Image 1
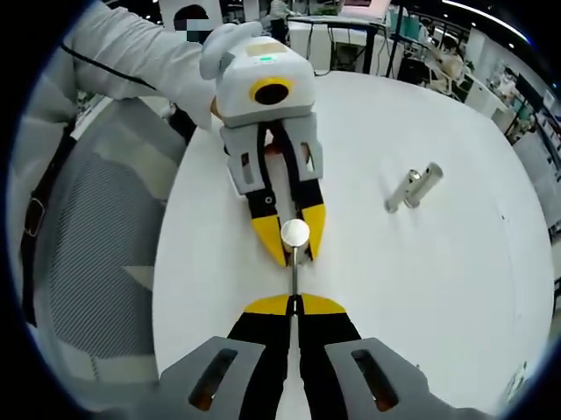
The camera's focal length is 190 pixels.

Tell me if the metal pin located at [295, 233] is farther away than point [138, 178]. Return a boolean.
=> False
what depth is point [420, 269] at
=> 0.160 m
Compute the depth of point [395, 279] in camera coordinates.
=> 0.159 m
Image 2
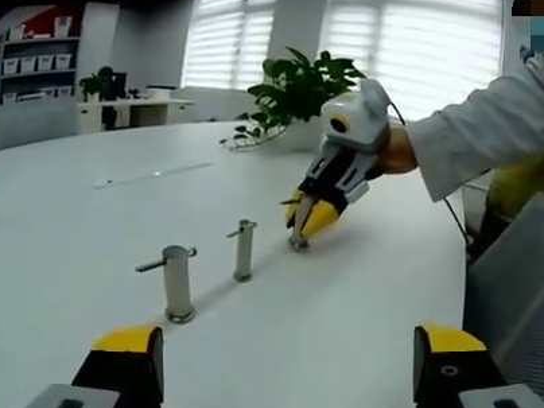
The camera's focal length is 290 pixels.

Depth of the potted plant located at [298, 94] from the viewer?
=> 0.858 m
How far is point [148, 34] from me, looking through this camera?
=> 4.322 m
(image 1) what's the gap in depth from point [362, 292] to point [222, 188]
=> 0.063 m
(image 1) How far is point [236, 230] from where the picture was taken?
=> 0.193 m
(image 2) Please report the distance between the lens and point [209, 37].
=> 3.490 m
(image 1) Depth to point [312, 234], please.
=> 0.153 m
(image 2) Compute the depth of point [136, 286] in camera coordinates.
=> 0.242 m
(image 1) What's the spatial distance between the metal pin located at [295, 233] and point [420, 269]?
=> 0.154 m
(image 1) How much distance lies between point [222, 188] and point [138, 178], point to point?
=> 0.136 m
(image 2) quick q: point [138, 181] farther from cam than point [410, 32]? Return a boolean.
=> False
